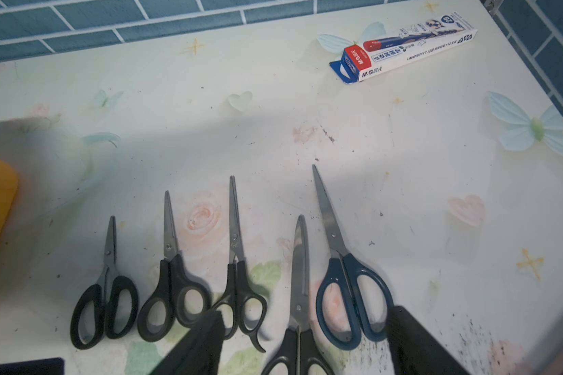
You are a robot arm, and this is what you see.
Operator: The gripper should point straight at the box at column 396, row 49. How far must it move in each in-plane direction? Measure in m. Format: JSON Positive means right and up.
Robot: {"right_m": 0.136, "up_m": 0.103}
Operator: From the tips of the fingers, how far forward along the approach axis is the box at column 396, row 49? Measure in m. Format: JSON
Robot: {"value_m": 0.304}
